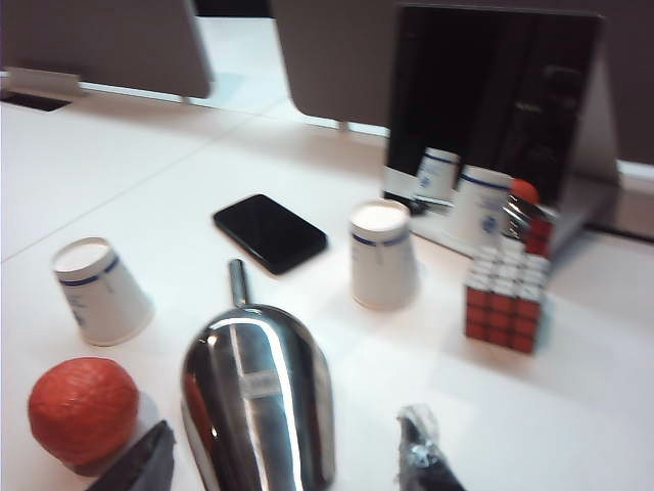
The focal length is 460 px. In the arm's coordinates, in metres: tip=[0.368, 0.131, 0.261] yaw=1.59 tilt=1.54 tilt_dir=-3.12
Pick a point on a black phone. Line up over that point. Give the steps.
Black phone: at (280, 239)
Spot straight below the gripper: below the picture
Offset right in the picture ≈ -0.080 m
Offset up in the picture ≈ 0.392 m
Picture right, in the arm's axes = (cos(yaw), sin(yaw)) = (cos(1.59), sin(1.59)) = (-0.019, 1.000)
Picture up, in the arm's axes = (-sin(yaw), cos(yaw)) = (-1.000, -0.019)
Move = offset right · picture right + offset up · picture up = -0.080 · (-0.019, 1.000) + 0.392 · (-1.000, -0.019) = (-0.390, -0.087) m
New position = tip + move = (0.368, 0.131) + (-0.390, -0.087) = (-0.022, 0.044) m
Length of the move = √((-0.390)² + (-0.087)²) = 0.400 m
Lined up to begin with (within 0.02 m)? 0.400 ≥ 0.02, so no
